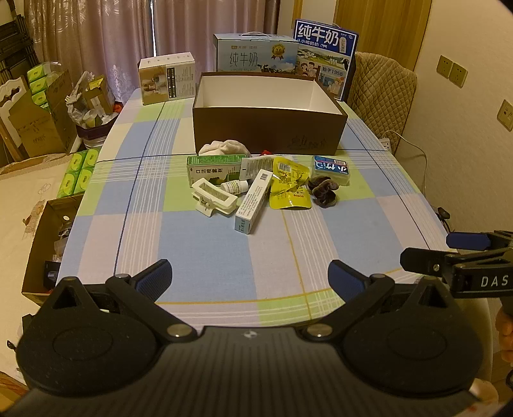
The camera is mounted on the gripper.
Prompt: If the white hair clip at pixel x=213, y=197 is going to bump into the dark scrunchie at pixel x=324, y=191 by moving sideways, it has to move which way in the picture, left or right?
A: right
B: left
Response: A: right

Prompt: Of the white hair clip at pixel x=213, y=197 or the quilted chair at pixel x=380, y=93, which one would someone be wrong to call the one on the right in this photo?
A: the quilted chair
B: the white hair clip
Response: B: the white hair clip

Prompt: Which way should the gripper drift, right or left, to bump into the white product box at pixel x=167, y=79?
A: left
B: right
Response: A: left

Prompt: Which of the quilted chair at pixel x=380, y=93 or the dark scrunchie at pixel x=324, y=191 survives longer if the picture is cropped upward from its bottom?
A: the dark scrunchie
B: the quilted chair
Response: B: the quilted chair

